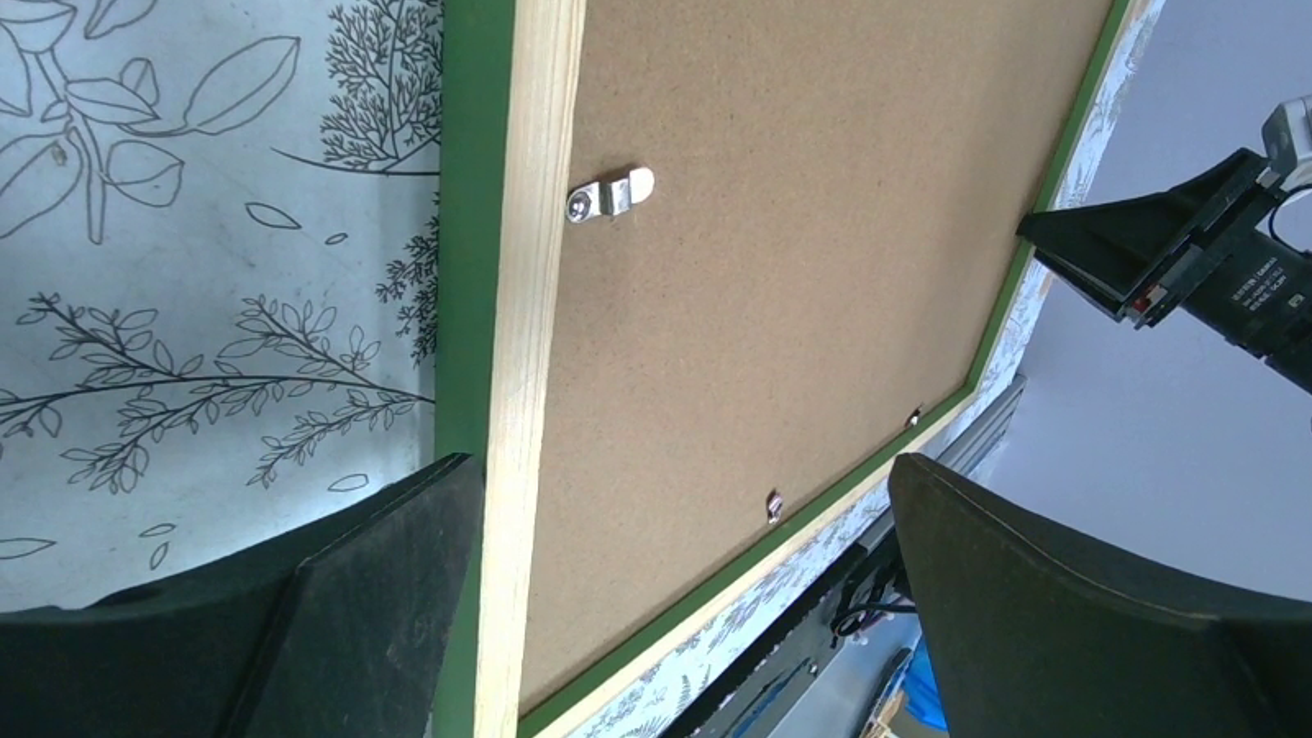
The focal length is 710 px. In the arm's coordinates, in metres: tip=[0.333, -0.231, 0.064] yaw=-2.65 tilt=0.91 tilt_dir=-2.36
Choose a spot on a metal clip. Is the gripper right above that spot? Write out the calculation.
Metal clip: pixel (605, 199)
Where the gripper would land: (552, 382)
Offset right in the picture ≈ 0.019 m
Offset up in the picture ≈ 0.042 m
Picture right, in the arm's axes = (cos(yaw), sin(yaw)) = (cos(-2.65), sin(-2.65)) = (-0.882, -0.472)
Picture up, in the arm's axes = (-sin(yaw), cos(yaw)) = (0.472, -0.882)
Move = offset right × picture right + offset up × picture up = 0.019 × (-0.882, -0.472) + 0.042 × (0.472, -0.882) = (0.003, -0.046) m
Goal = tip + move = (0.333, -0.231) + (0.003, -0.046) = (0.336, -0.277) m
Distance to move = √(0.003² + (-0.046)²) = 0.046 m
Lined up (within 0.02 m)? 0.046 ≥ 0.02, so no
